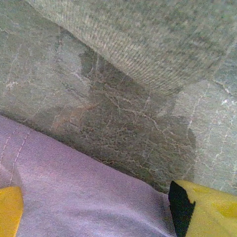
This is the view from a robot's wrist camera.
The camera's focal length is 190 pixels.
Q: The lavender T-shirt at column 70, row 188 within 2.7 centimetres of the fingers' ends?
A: Yes
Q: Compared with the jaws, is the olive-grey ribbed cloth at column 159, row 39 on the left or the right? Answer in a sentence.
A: To center on the olive-grey ribbed cloth at column 159, row 39, the arm must translate right.
